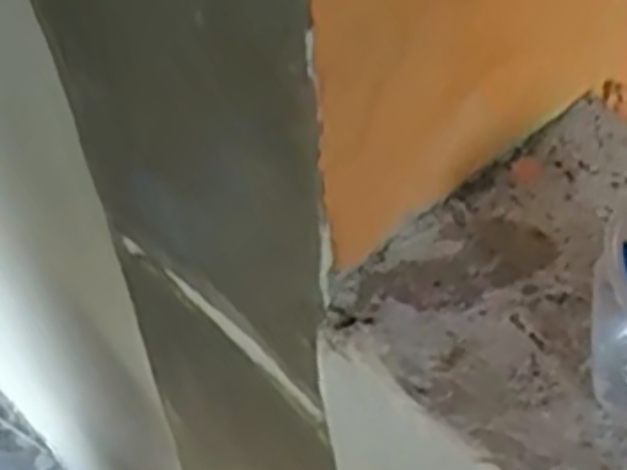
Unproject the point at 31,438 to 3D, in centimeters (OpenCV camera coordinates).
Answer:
(-50.3, 36.4, 177.8)

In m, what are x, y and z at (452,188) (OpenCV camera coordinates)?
(0.072, -0.024, 0.512)

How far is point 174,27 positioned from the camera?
74.0cm

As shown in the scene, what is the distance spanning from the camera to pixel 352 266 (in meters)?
0.483

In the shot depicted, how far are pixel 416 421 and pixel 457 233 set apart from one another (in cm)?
11.1

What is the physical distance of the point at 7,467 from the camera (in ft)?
5.785

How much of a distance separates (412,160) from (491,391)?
0.390ft

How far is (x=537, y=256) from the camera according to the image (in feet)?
1.585

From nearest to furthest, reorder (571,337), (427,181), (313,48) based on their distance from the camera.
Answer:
(313,48), (571,337), (427,181)

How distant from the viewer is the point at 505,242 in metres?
0.493

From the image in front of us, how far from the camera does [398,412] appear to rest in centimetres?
44.0

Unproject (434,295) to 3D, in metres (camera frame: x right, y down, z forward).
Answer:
(0.058, 0.029, 0.472)

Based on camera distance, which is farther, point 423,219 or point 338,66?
point 423,219

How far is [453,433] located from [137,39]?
0.419m

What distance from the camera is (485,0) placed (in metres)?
0.455

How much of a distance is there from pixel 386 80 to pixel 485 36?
0.066 m

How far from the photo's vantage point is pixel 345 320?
0.469 metres

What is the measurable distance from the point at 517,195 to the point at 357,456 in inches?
6.37

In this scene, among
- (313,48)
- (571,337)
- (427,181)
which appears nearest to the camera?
(313,48)

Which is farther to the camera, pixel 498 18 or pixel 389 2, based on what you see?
pixel 498 18

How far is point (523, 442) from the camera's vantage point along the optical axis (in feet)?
1.339

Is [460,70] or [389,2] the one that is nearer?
[389,2]

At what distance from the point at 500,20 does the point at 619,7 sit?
0.108 meters
